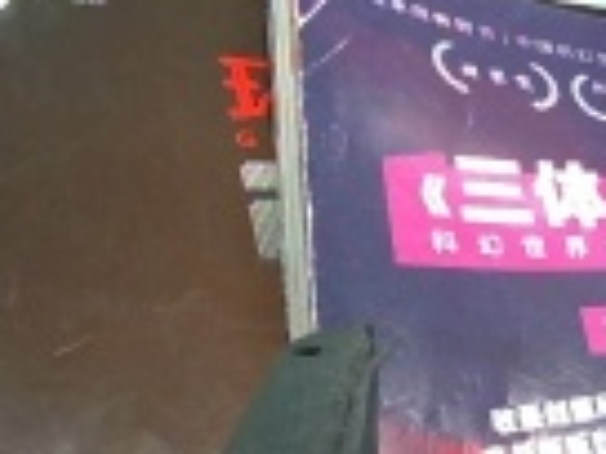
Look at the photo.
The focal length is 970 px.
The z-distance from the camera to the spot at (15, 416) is 145 millimetres.
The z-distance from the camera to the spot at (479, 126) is 192 millimetres.
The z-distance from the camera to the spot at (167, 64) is 196 millimetres.
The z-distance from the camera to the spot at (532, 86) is 203 millimetres.
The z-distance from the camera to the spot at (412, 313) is 161 millimetres.
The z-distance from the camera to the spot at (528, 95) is 201 millimetres.
